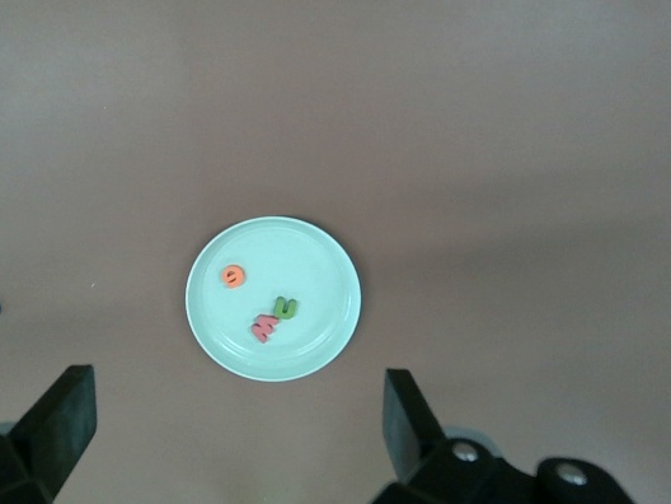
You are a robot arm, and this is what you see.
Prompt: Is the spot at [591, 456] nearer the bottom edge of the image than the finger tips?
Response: yes

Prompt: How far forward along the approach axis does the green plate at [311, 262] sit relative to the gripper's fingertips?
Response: roughly 39.7 cm

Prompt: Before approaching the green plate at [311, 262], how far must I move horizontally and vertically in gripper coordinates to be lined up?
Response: right by 5.5 cm; down by 5.8 cm

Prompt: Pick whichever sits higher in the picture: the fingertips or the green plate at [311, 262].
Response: the green plate at [311, 262]

